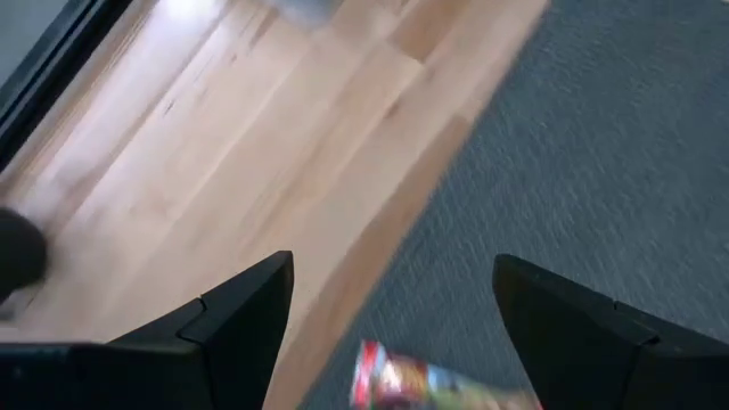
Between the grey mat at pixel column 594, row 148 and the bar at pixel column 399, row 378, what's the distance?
215 mm.
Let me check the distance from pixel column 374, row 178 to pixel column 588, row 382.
233 mm.
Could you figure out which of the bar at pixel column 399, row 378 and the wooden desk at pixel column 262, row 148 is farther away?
The wooden desk.
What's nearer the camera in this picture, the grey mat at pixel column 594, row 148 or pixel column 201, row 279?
The grey mat at pixel column 594, row 148.
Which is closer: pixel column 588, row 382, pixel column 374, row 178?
Pixel column 588, row 382.
